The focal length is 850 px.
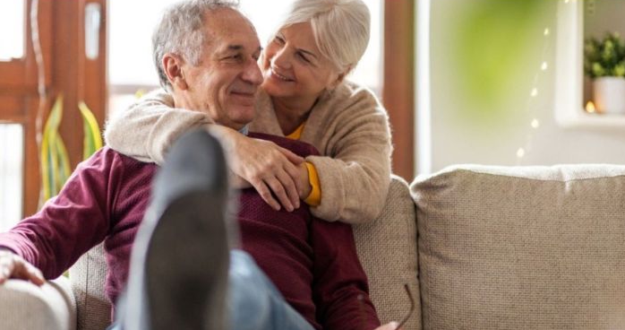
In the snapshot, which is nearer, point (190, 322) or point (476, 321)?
point (190, 322)

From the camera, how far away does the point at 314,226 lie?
1751 millimetres

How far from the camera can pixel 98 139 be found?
2.92 meters

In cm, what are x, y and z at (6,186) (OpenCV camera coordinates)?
(-125, 9, 350)

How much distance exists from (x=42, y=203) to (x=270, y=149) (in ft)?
6.48

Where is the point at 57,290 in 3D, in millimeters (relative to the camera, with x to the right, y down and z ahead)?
(-482, 236, 1621)

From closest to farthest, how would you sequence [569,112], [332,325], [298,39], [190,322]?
[190,322] < [332,325] < [298,39] < [569,112]

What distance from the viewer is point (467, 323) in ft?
6.05

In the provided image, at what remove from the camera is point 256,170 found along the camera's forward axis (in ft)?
5.50

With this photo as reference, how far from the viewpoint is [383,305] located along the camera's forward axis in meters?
1.86

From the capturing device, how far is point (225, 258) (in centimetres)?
103

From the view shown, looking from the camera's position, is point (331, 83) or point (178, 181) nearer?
point (178, 181)

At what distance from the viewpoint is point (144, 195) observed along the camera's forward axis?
1733 mm

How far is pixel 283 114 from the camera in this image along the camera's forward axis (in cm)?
205

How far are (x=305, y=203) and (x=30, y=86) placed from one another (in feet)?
6.71

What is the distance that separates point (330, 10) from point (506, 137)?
1.59 meters

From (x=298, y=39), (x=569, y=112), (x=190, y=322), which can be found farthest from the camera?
(x=569, y=112)

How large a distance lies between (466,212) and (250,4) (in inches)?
74.9

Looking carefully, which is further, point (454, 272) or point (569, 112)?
point (569, 112)

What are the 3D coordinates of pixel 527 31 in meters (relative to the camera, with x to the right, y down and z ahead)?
(0.86, -0.53, 3.39)

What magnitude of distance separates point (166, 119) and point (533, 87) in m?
2.08

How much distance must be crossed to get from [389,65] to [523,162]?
683 mm

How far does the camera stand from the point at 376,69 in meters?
3.63
